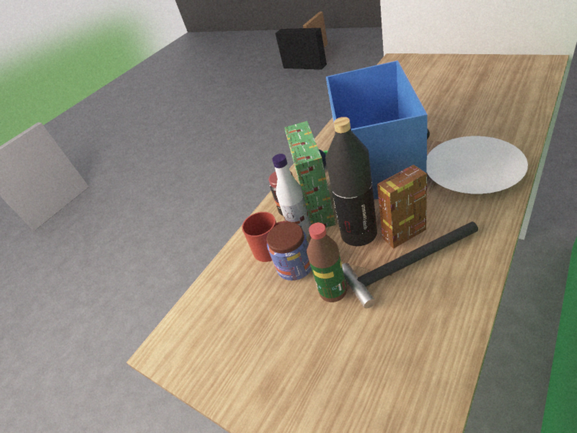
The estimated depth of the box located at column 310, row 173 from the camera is 0.874 metres.
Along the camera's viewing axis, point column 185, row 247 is 2.438 metres out.
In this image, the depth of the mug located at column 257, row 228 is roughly 0.982 metres.
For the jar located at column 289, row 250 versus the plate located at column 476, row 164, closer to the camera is the jar.
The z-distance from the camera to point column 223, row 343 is 0.821 metres.
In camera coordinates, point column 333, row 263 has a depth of 0.752 metres.
